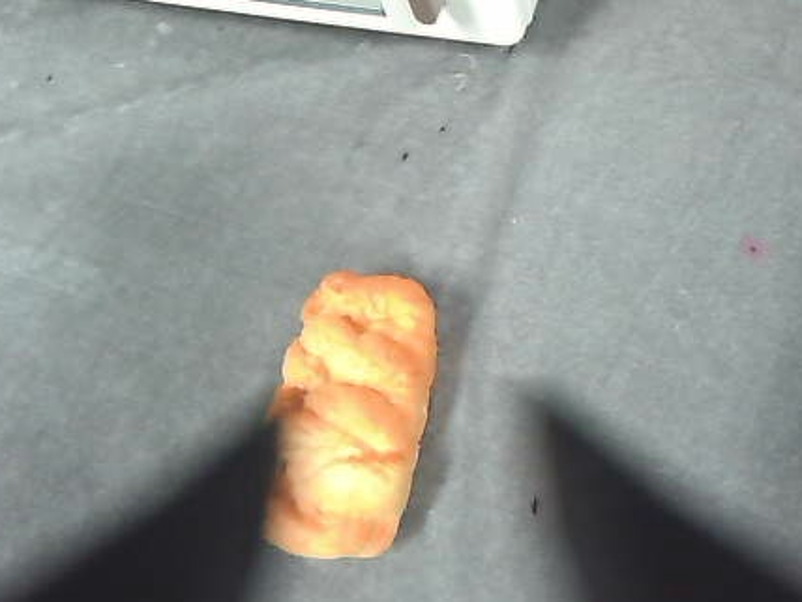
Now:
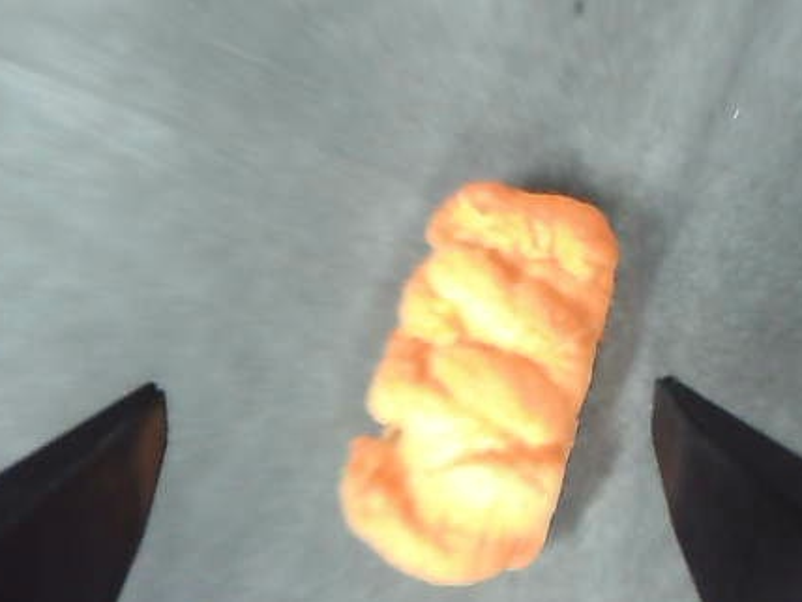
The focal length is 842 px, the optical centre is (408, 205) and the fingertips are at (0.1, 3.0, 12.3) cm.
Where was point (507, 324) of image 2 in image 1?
[357, 363]
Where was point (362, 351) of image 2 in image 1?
[257, 418]
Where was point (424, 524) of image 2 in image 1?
[303, 514]
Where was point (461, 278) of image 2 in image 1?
[323, 334]
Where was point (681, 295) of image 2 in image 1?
[486, 347]
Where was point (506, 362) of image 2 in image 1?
[358, 391]
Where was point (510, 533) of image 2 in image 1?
[367, 513]
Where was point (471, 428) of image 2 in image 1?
[335, 440]
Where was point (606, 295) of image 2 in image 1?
[427, 342]
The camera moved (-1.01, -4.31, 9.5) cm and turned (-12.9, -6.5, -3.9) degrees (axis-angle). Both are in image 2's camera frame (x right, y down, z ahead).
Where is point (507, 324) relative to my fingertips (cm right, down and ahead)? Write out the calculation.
In image 1: (357, 363)
Lens distortion: small
Corrected for the turn = (357, 363) rotated by (12.9, 6.5, 3.9) degrees = (449, 171)
Shift in y = 171 − 324 = -153 px
Pixels from centre = 171 − 205 = -34 px
Depth = (focal length × move down − pixels from centre × move ahead) ÷ shift = (842 × (-4.31) − (-34) × 9.5) ÷ (-153) = (-3629.02 − (-323)) ÷ (-153) = -3306.02 ÷ (-153) = 21.6 cm
Right of the camera = (x − centre x) × depth ÷ focal length = (507 − 408) × 21.6 ÷ 842 = 2.5 cm
Down from the camera = (y − centre y) × depth ÷ focal length = (324 − 205) × 21.6 ÷ 842 = 3.1 cm
From the fingertips = (right, down, depth) − fingertips = (2.5, 3.1, 21.6) − (0.1, 3.0, 12.3) = (2.4, 0.1, 9.3) cm
Between the fingers? no
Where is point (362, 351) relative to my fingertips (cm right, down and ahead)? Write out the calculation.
In image 1: (257, 418)
Lens distortion: small
Corrected for the turn = (257, 418) rotated by (12.9, 6.5, 3.9) degrees = (350, 215)
Shift in y = 215 − 351 = -136 px
Pixels from centre = 215 − 205 = 10 px
Depth = (focal length × move down − pixels from centre × move ahead) ÷ shift = (842 × (-4.31) − 10 × 9.5) ÷ (-136) = (-3629.02 − 95) ÷ (-136) = -3724.02 ÷ (-136) = 27.4 cm
Right of the camera = (x − centre x) × depth ÷ focal length = (362 − 408) × 27.4 ÷ 842 = -1.5 cm
Down from the camera = (y − centre y) × depth ÷ focal length = (351 − 205) × 27.4 ÷ 842 = 4.8 cm
From the fingertips = (right, down, depth) − fingertips = (-1.5, 4.8, 27.4) − (0.1, 3.0, 12.3) = (-1.6, 1.8, 15.1) cm
Between the fingers? no
